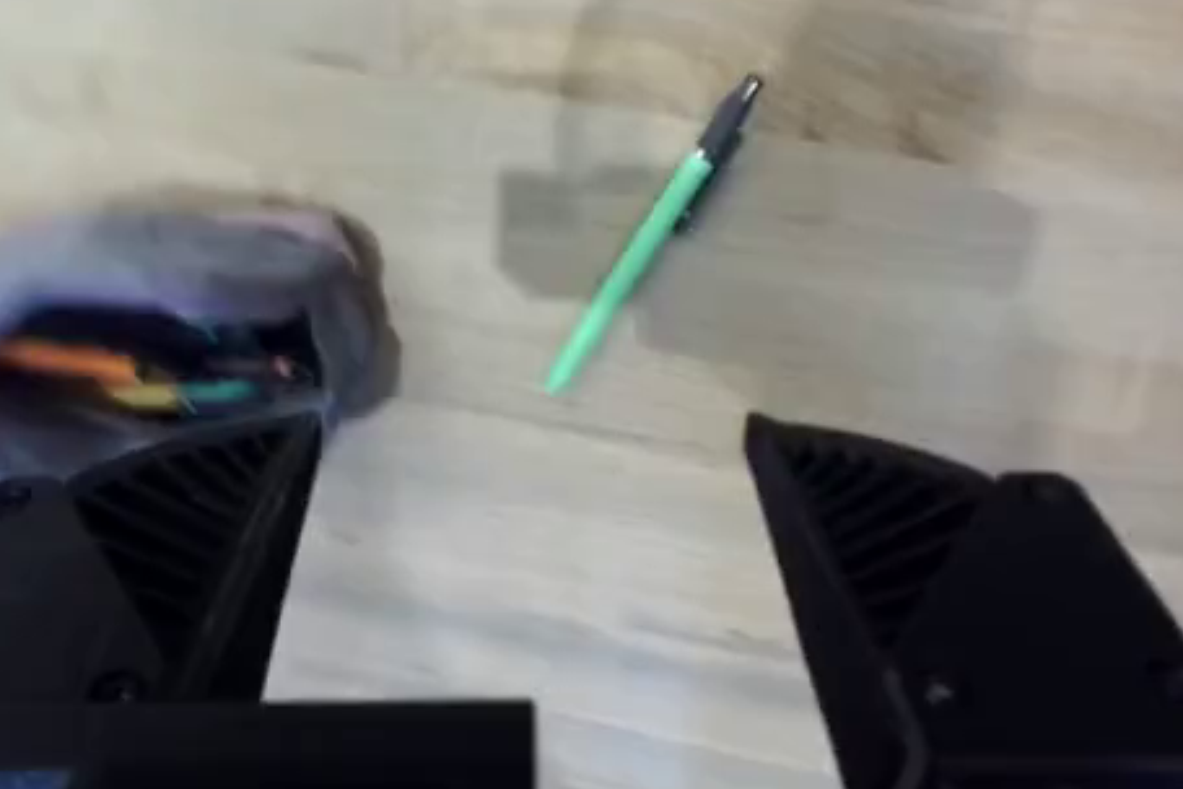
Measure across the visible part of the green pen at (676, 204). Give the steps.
True size: about 14.7 cm
Endpoints: (552, 392), (759, 81)
Apparent size = sqrt((759 - 552)^2 + (392 - 81)^2) = 374 px
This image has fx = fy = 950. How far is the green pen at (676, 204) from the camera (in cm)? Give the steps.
Distance from the camera = focal length * true size / apparent size = 950 * 14.7 / 374 = 37.3 cm
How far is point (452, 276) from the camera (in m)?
0.39
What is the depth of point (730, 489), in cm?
40.1
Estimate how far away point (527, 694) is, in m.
0.46
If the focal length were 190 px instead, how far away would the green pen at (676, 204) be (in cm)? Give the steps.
Distance from the camera = focal length * true size / apparent size = 190 * 14.7 / 374 = 7.5 cm
